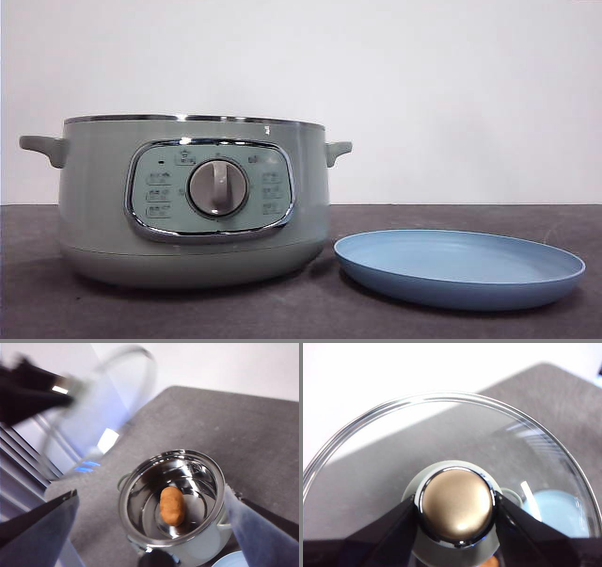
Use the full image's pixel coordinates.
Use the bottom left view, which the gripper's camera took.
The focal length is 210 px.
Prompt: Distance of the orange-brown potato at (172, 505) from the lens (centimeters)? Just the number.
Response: 45.5

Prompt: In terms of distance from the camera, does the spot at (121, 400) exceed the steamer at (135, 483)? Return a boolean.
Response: true

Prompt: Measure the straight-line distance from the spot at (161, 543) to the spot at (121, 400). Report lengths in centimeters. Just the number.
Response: 145.2

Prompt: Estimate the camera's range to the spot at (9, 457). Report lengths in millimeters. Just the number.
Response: 1283

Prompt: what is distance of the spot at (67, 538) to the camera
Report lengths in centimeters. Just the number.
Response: 63.5

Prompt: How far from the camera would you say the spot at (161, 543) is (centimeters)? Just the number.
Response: 37.5

